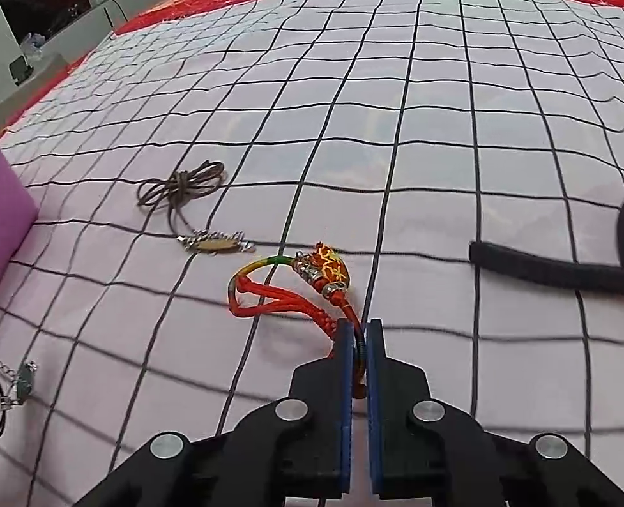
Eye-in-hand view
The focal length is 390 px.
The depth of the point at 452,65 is 27.0 centimeters.
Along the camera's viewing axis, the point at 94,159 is 28.9 centimeters out.
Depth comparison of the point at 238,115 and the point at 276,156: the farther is the point at 238,115.
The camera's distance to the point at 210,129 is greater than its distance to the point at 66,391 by 10.7 centimeters.
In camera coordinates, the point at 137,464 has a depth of 6.2 centimeters.
